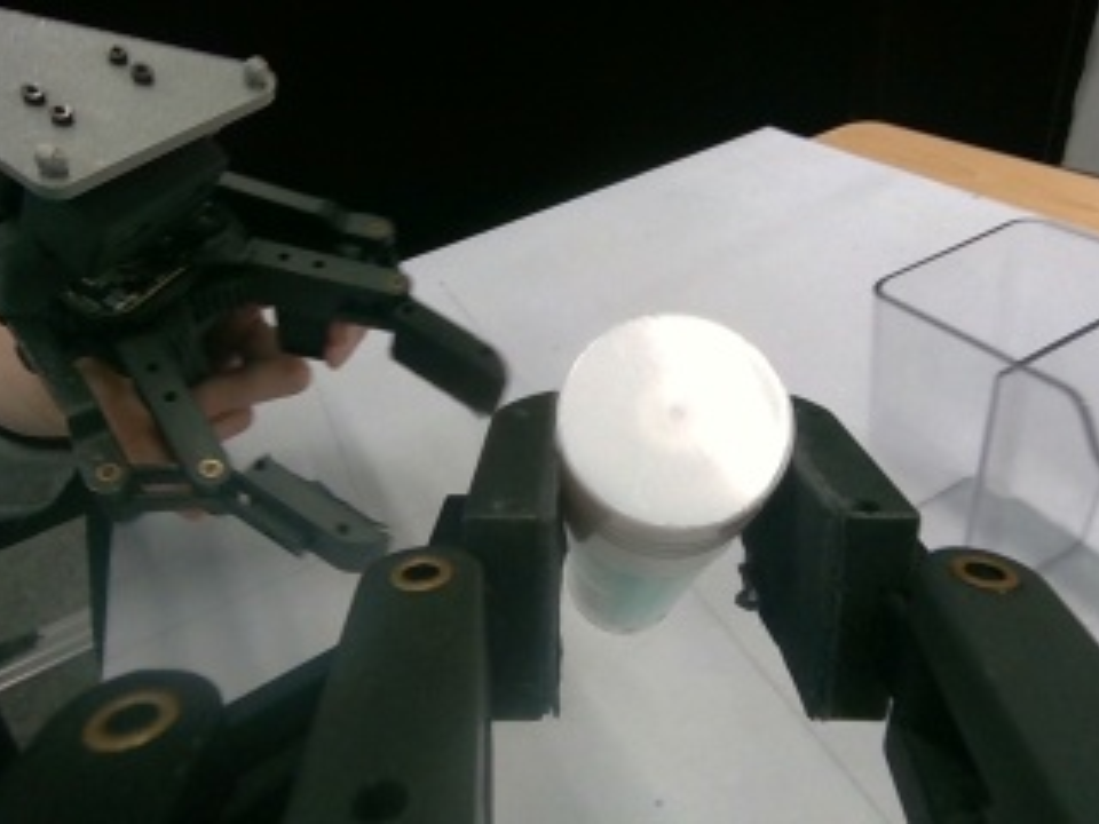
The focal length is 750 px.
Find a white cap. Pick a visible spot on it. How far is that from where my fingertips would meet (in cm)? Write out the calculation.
Where the fingertips would meet: at (648, 455), depth ≈ 11.2 cm
White cap: at (674, 406), depth ≈ 8.6 cm
Ahead = object depth − fingertip depth = 8.6 − 11.2 = -2.6 cm
Right of the fingertips ≈ 0.1 cm
Down from the fingertips ≈ -0.7 cm
Total distance = √(ahead² + right² + down²) = √((-2.6)² + 0.1² + (-0.7)²) = 2.7 cm
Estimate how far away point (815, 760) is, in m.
0.20
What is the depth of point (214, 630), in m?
0.28
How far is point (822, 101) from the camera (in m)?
1.12
